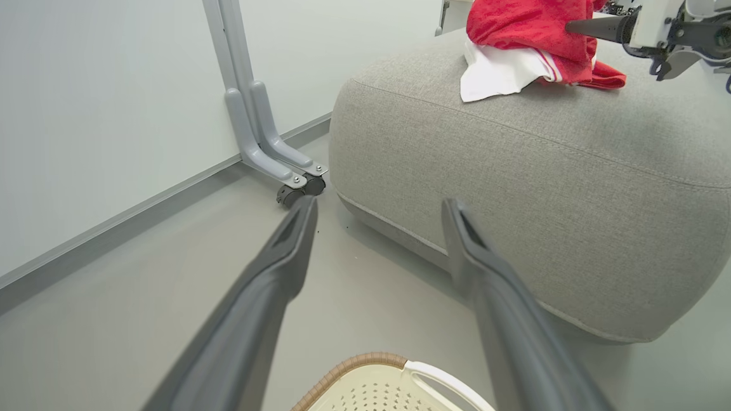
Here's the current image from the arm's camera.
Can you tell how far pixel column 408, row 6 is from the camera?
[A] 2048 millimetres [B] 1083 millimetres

[B] 1083 millimetres

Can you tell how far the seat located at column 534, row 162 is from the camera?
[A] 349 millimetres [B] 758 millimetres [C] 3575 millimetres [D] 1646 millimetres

[A] 349 millimetres

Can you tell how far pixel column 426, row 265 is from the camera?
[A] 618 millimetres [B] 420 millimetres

[A] 618 millimetres

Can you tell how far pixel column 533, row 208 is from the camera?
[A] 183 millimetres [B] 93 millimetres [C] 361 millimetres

[C] 361 millimetres

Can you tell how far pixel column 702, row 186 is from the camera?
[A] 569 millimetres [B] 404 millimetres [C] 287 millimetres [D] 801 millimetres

[C] 287 millimetres

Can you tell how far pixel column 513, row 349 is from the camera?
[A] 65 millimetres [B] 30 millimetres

[A] 65 millimetres

